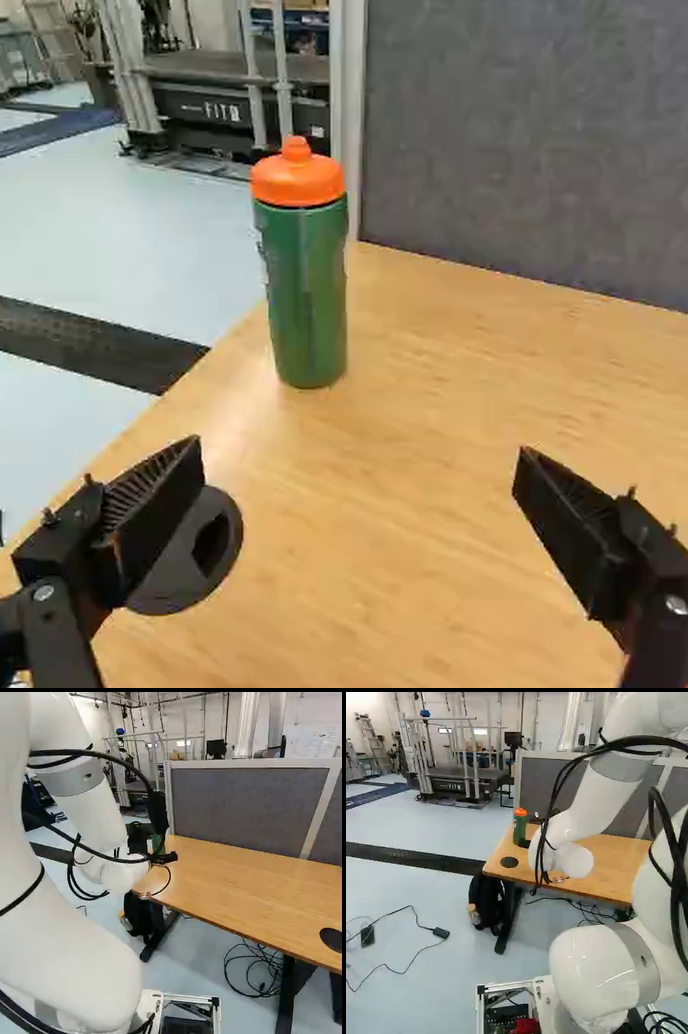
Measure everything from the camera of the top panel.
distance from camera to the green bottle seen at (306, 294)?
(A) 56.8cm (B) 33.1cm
(B)
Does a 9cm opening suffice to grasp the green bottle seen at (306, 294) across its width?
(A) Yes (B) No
(A)
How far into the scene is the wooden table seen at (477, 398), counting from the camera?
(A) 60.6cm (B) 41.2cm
(B)
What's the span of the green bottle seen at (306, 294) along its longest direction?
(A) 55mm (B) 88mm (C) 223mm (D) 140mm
(C)
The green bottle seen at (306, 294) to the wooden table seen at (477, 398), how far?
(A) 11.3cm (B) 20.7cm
(B)
